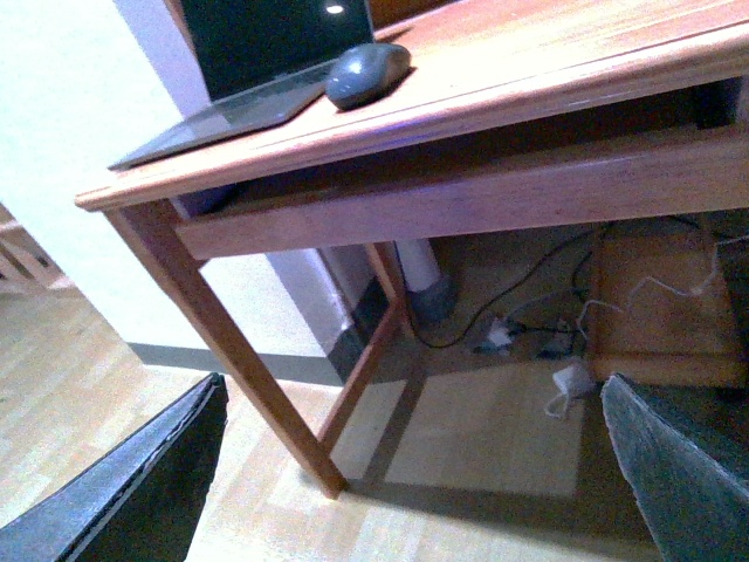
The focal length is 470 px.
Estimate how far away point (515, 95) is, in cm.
27.9
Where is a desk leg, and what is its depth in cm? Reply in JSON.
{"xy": [144, 225], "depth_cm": 55.8}
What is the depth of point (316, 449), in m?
0.90
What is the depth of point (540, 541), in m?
0.78
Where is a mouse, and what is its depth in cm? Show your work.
Pixel: (370, 69)
Endpoints: (357, 45), (378, 99)
Apparent span = sqrt((378 - 357)^2 + (99 - 45)^2) = 58 px
Actual span: about 4.4 cm
Depth = focal length * actual span / apparent span = 470 * 4.4 / 58 = 35.7 cm
